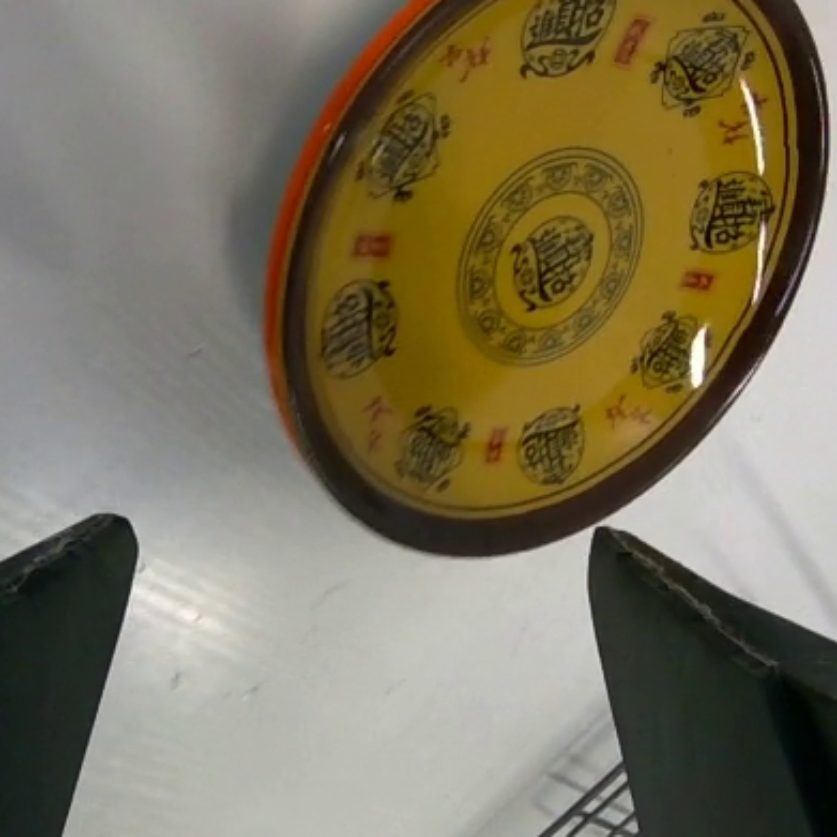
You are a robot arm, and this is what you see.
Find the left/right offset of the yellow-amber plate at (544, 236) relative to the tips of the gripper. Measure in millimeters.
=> For the yellow-amber plate at (544, 236): 42 mm right.
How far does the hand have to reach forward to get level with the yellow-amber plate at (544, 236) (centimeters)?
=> 8.4 cm forward.
